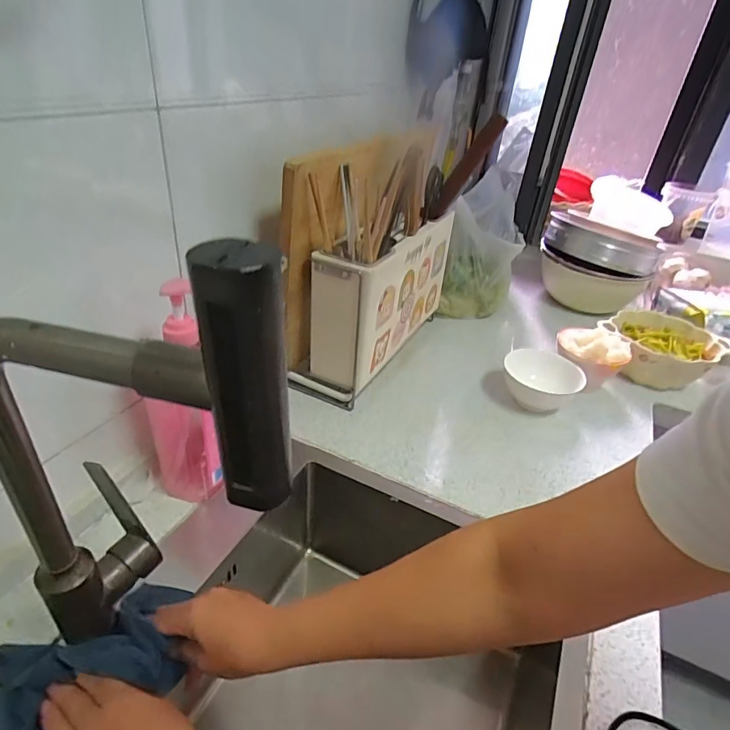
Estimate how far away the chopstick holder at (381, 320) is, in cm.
82.5
